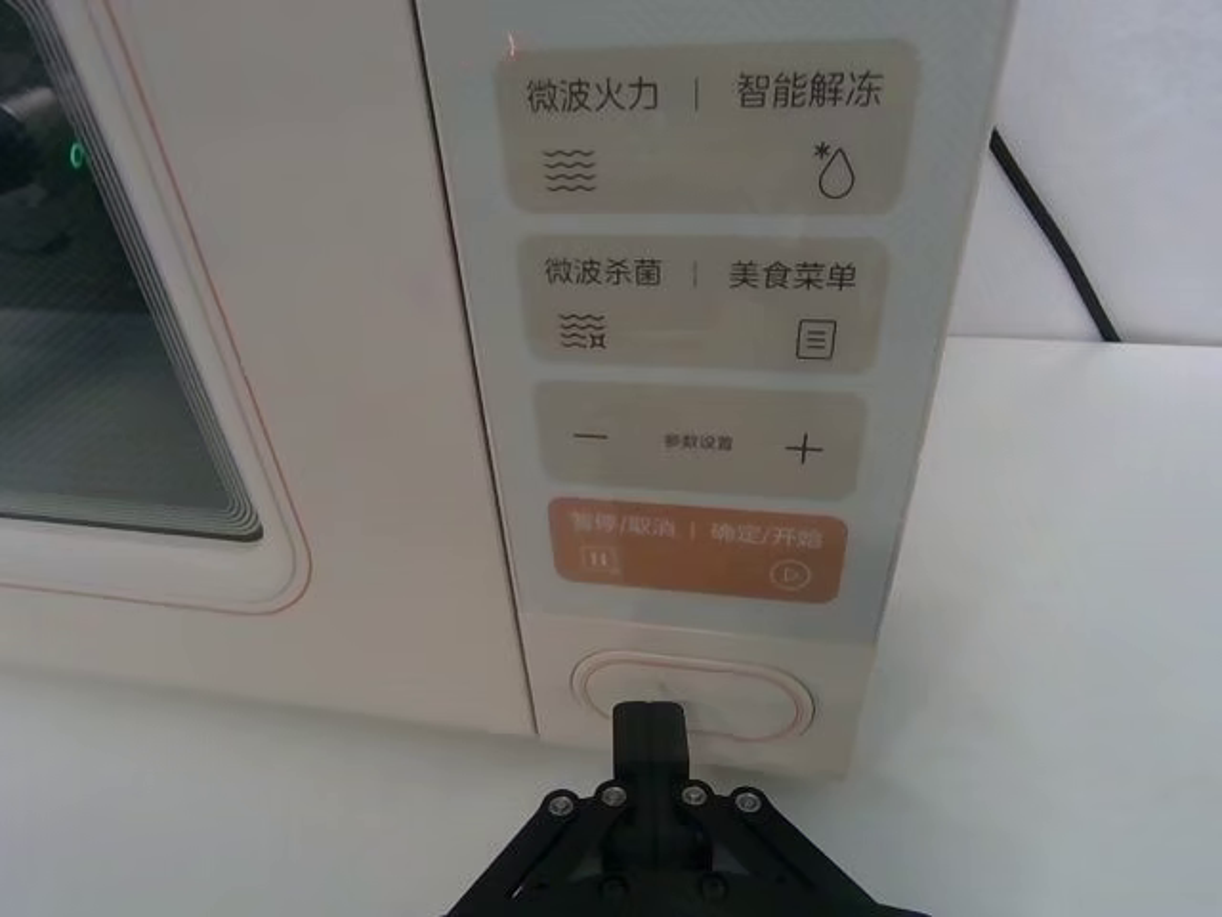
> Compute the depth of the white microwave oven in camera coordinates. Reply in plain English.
Somewhere near 14.0 centimetres.
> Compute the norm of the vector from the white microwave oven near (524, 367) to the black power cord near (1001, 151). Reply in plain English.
Around 32.6 centimetres.
